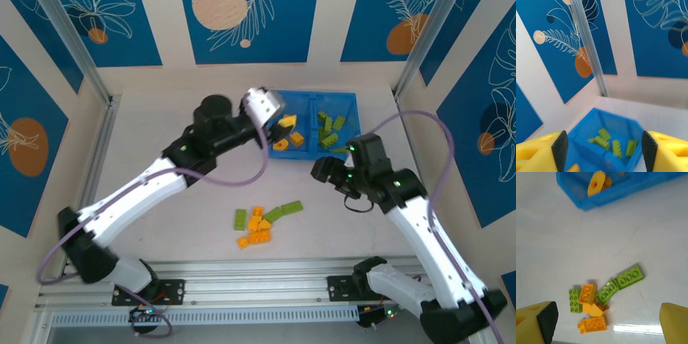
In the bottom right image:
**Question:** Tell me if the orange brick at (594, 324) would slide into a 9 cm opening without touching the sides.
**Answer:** Yes.

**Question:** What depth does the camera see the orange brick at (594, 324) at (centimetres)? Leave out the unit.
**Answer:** 34.4

